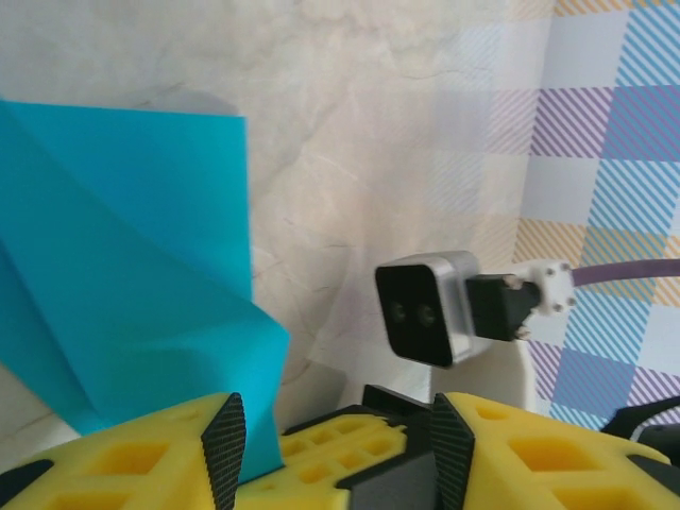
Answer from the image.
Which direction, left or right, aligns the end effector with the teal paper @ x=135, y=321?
left
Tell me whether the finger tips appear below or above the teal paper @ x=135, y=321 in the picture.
below
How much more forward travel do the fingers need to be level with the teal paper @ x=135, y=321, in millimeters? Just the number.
11
